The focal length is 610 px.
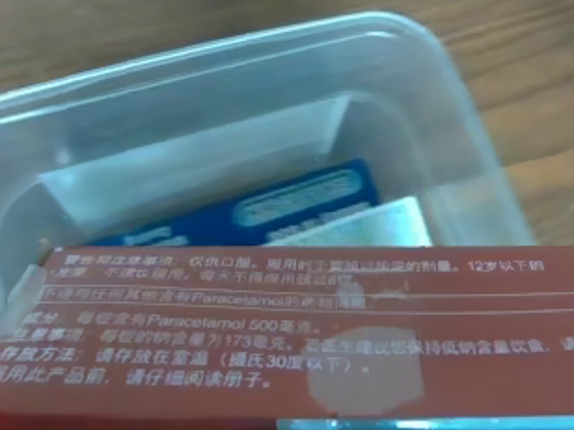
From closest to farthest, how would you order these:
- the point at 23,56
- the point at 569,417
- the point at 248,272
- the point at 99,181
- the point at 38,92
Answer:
1. the point at 569,417
2. the point at 248,272
3. the point at 38,92
4. the point at 99,181
5. the point at 23,56

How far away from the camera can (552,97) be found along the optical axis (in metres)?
0.269

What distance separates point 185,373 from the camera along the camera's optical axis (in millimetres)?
66

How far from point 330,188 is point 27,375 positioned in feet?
0.473

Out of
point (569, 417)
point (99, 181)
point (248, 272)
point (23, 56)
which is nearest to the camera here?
point (569, 417)

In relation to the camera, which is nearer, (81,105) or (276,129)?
(81,105)

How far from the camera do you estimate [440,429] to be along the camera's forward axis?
0.191 feet

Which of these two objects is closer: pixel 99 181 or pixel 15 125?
pixel 15 125

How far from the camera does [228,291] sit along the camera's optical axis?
76 mm

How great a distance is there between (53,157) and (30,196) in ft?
0.043

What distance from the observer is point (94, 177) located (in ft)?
0.586

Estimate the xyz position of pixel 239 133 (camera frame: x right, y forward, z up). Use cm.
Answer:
(-1.3, 17.9, 2.4)

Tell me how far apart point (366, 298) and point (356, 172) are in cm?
13.4

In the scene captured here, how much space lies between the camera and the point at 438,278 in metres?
0.075

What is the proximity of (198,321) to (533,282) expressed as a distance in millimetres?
41

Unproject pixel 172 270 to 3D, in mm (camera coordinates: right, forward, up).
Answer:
(-14, 80, -7)

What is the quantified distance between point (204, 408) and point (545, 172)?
23.5cm

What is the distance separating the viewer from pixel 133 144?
172 millimetres

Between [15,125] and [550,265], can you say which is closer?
[550,265]

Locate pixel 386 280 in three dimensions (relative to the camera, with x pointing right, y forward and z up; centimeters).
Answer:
(1.3, 7.6, -0.8)

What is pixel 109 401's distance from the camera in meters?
0.064

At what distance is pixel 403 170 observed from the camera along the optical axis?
18.7cm
